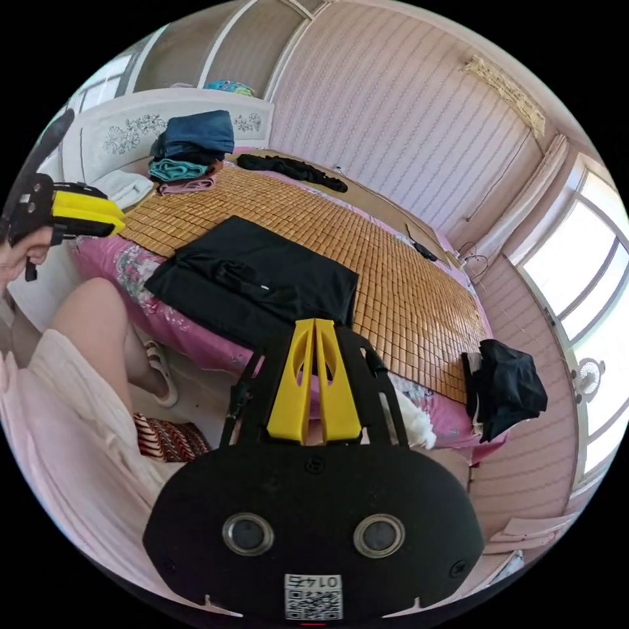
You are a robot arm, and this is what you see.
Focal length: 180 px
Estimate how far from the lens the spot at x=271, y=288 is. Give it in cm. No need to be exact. Approx. 37cm.
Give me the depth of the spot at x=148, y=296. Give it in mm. Approx. 301mm.
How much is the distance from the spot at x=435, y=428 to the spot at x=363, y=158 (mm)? Approx. 1979mm.
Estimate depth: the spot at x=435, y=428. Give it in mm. Approx. 362mm.
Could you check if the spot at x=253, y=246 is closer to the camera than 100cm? Yes.
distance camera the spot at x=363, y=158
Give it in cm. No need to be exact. Approx. 126cm.
